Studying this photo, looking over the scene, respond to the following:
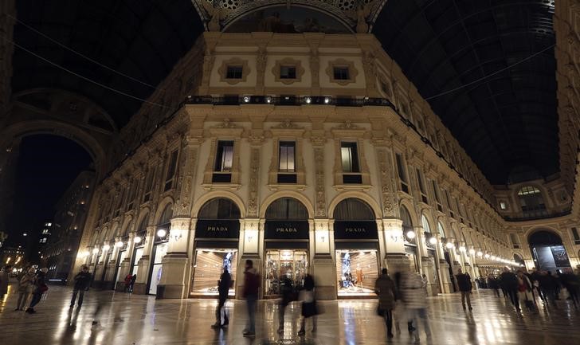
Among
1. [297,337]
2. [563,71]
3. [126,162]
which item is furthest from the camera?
[126,162]

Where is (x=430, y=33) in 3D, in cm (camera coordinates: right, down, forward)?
(1266, -1248, 2434)

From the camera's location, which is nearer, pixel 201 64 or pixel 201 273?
pixel 201 273

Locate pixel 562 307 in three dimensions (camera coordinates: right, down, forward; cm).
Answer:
(1163, 574, 1153)

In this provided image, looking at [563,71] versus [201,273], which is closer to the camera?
[201,273]

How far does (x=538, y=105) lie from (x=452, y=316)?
40.1 m

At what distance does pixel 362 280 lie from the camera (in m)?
15.6

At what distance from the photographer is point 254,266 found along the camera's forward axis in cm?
1421

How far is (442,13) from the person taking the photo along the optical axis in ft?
76.3

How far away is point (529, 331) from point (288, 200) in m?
11.8

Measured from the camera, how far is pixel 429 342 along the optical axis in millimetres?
5367

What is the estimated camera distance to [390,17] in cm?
2200

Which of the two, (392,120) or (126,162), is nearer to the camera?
(392,120)

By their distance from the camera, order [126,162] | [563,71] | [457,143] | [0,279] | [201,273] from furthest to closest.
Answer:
[457,143] → [126,162] → [563,71] → [201,273] → [0,279]

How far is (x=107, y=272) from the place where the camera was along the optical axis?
22.7m

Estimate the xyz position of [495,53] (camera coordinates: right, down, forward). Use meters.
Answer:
(21.06, -12.19, 27.77)

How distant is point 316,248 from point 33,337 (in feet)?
38.7

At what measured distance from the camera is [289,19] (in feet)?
71.1

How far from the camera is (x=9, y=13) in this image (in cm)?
1833

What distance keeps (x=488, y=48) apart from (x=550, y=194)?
127 ft

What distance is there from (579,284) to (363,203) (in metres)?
10.0

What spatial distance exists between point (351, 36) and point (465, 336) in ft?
64.3

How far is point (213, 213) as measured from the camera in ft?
53.2
